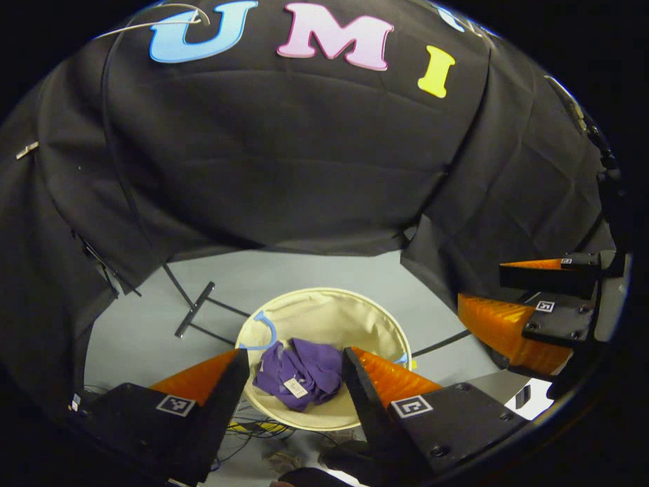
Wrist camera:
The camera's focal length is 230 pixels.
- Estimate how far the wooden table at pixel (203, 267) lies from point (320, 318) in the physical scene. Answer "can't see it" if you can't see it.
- can't see it
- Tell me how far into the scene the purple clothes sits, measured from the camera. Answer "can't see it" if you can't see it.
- 53.5 centimetres
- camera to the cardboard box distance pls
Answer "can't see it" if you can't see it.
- can't see it
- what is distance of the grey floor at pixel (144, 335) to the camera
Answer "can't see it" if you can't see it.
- 61.1 centimetres
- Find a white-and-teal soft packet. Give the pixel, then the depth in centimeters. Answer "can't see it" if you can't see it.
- can't see it
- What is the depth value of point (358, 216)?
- 93.0 centimetres
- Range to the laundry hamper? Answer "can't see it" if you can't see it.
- 51.9 centimetres
